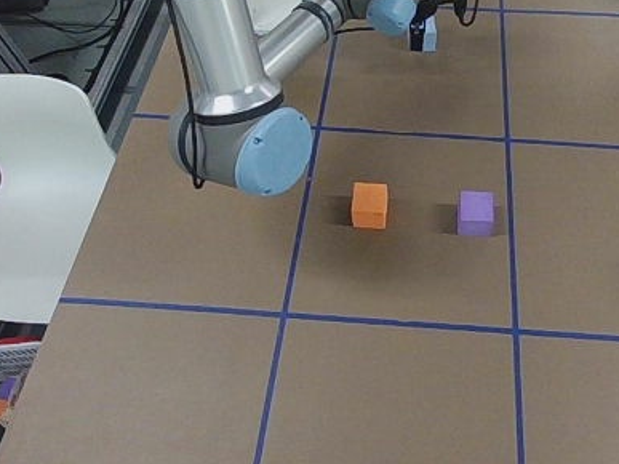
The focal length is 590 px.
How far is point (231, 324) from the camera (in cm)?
101.0
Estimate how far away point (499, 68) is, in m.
1.350
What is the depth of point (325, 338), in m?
0.993
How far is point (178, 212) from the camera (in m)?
1.133
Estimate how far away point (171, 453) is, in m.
0.895
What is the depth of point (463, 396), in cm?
94.0
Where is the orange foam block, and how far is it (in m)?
(370, 202), 1.071 m
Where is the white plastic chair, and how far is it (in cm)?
(48, 140), 153.5 cm
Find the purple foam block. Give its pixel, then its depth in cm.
(477, 207), 107.1 cm
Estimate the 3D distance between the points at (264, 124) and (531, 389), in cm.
60.6
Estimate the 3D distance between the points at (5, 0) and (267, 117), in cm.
232.8
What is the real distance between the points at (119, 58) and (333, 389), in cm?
189.5
